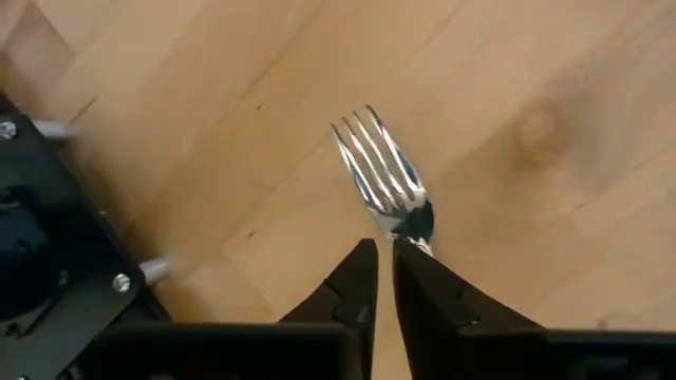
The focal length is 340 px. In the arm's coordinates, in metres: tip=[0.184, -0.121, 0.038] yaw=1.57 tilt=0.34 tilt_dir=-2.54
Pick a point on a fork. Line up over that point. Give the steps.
Fork: pixel (382, 183)
Spot straight below the gripper: (389, 216)
Error right in the picture ≈ -0.004 m
Error up in the picture ≈ 0.019 m
Picture right, in the arm's axes = (cos(yaw), sin(yaw)) = (cos(1.57), sin(1.57)) = (0.001, 1.000)
Picture up, in the arm's axes = (-sin(yaw), cos(yaw)) = (-1.000, 0.001)
Move = error right × picture right + error up × picture up = -0.004 × (0.001, 1.000) + 0.019 × (-1.000, 0.001) = (-0.019, -0.004) m
New position = tip + move = (0.184, -0.121) + (-0.019, -0.004) = (0.165, -0.125) m
Distance to move = √((-0.019)² + (-0.004)²) = 0.019 m
Lined up to begin with (within 0.02 m)? 0.019 < 0.02, so yes
